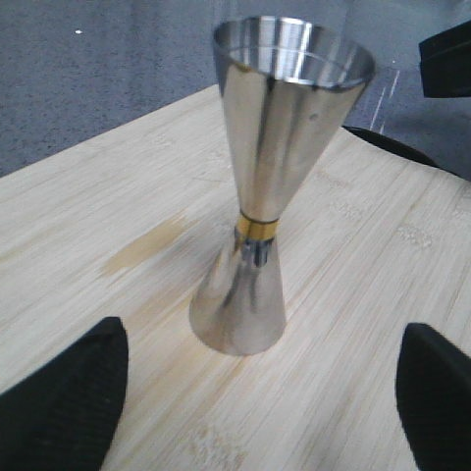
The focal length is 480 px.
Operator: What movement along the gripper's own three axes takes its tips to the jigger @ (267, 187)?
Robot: The move is 0.1 cm right, 2.8 cm up and 4.5 cm forward.
